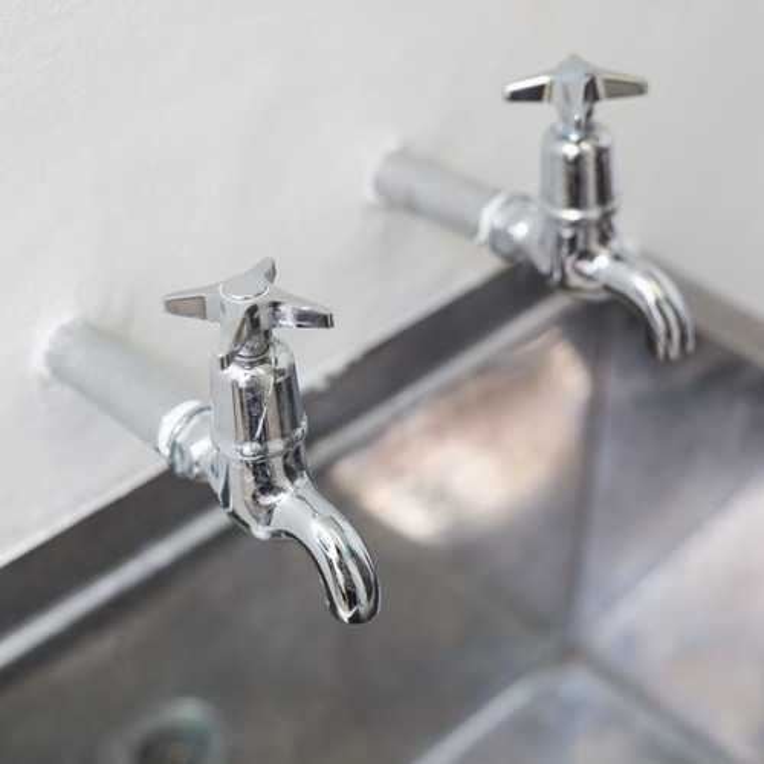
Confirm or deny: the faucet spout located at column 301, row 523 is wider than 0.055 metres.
no
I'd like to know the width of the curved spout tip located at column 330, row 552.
0.017 metres
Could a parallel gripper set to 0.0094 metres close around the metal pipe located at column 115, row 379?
no
